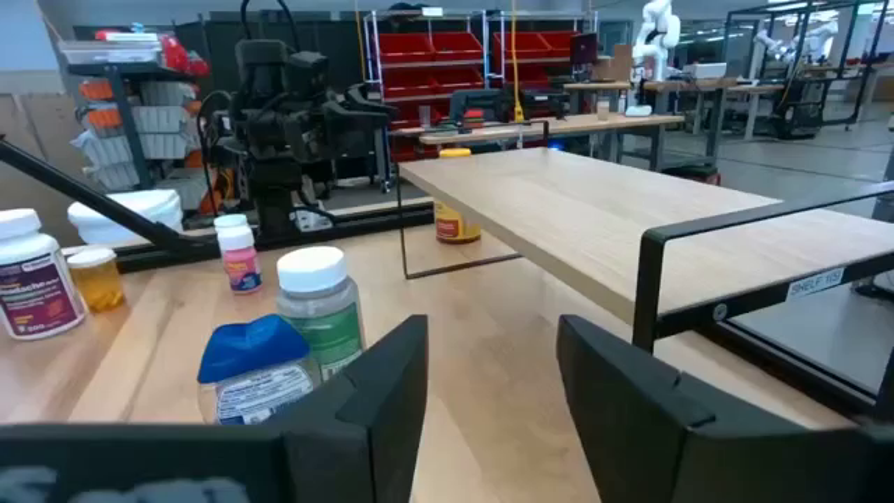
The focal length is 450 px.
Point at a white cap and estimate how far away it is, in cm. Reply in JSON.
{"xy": [312, 267], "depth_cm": 32.3}
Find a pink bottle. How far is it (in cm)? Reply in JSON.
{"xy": [233, 238], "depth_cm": 53.3}
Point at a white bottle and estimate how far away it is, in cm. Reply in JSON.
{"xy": [42, 305], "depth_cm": 46.5}
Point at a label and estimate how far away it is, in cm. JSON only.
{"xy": [253, 396], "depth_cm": 27.1}
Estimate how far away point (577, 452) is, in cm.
29.8
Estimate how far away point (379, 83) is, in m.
4.149
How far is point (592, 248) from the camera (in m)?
0.243
